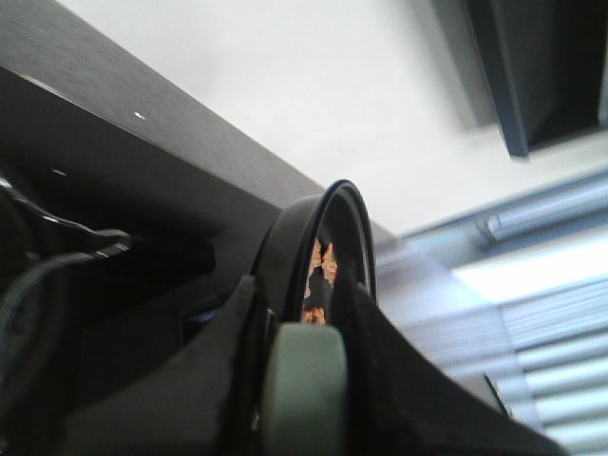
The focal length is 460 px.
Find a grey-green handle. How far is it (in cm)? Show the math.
Location: (303, 389)
Edges: (262, 388), (346, 391)
Apparent size = sqrt((346 - 262)^2 + (391 - 388)^2) = 84 px
True size ≈ 1.5 cm
Depth = focal length * true size / apparent size = 460 * 1.5 / 84 = 8.2 cm
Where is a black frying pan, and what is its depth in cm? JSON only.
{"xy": [285, 237], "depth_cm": 15.8}
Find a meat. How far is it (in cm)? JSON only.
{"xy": [329, 261], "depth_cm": 23.0}
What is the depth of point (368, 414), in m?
0.076
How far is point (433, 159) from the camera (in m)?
0.808
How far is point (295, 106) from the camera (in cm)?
60.8
